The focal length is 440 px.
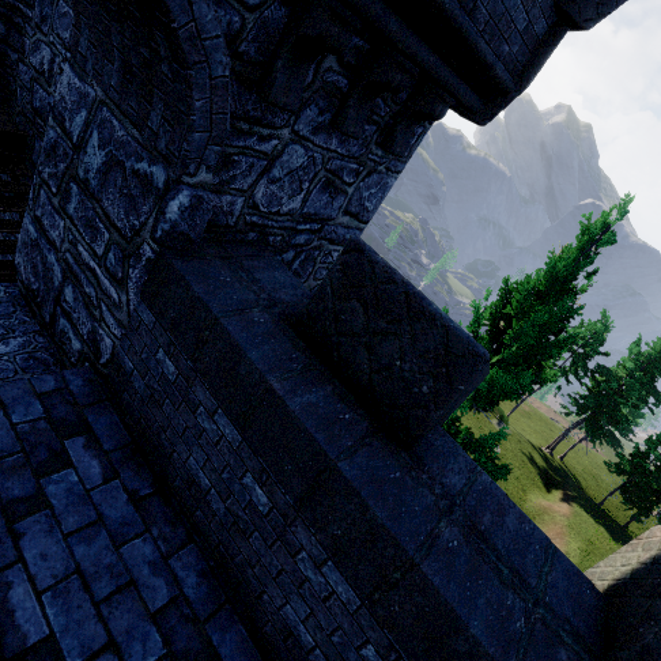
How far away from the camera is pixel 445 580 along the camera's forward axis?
2.62 meters

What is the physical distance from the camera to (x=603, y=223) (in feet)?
26.1

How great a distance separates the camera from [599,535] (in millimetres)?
27778

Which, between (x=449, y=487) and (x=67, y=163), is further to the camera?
(x=67, y=163)

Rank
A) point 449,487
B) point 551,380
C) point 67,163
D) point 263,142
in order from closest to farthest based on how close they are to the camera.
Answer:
point 449,487 → point 263,142 → point 67,163 → point 551,380

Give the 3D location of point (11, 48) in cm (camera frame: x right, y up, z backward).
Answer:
(-620, 550, -812)

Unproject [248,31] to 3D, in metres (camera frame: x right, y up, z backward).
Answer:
(-0.58, 2.10, -2.89)

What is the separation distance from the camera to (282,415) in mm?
3080

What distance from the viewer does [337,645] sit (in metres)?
3.08

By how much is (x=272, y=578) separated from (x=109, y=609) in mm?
1104

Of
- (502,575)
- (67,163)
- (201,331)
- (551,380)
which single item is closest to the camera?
(502,575)

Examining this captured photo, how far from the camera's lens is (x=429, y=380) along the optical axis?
3081 mm

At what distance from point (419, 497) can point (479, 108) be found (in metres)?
4.40

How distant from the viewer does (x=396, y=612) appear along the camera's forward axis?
108 inches

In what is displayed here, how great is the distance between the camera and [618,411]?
3254cm

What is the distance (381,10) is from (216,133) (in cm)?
152

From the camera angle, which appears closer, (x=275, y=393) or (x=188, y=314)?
(x=275, y=393)

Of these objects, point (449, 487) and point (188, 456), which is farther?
point (188, 456)

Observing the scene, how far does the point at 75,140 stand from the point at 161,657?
4.37 m

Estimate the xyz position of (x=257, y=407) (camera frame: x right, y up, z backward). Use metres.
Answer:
(-0.52, -0.54, -3.21)

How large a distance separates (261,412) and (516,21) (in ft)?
14.6

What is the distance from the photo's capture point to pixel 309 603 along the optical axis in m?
3.18

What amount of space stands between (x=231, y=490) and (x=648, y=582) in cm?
293
